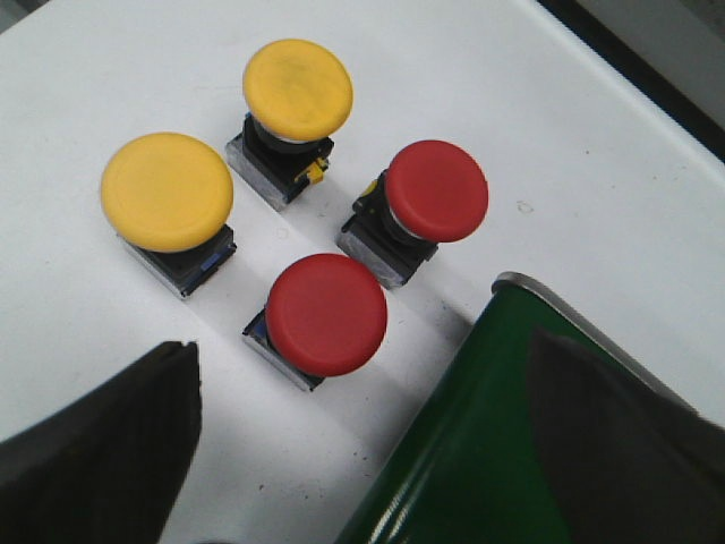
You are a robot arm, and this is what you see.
[request] Verify: the point at (354, 297) has smaller depth from the camera than the point at (119, 57). Return a boolean.
[reply] true
[request] Give me the range from the camera to the point at (74, 90). In inches, please.
[reply] 9.7
[request] Between the point at (590, 162) and the point at (431, 444), which is further from where the shot was taken?
[reply] point at (590, 162)
[request] i need the depth for the point at (220, 516)
In inches, please.
[reply] 8.4
[request] Not the pixel distance, the real one: how far is the point at (65, 57) from the point at (74, 90) in inches?
[reply] 0.7
